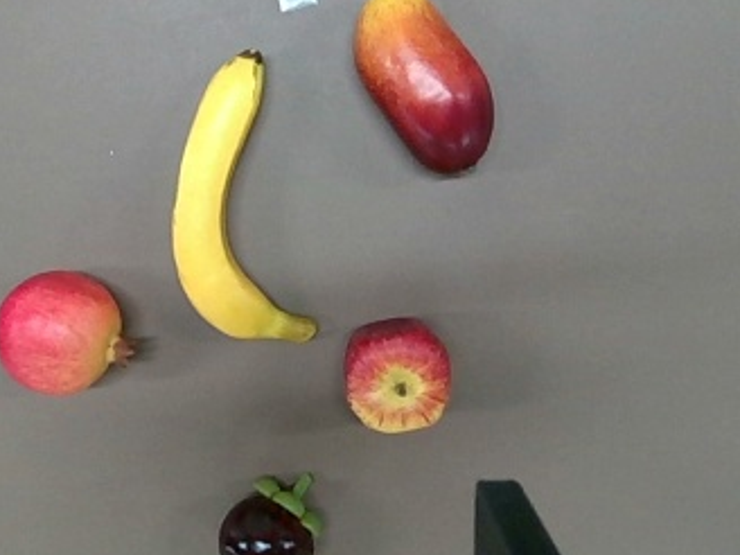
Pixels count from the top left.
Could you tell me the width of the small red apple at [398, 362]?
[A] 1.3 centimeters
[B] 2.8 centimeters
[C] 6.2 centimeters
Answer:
[C]
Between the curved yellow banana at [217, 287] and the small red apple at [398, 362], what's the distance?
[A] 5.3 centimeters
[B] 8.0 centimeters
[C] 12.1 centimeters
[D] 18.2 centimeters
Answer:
[C]
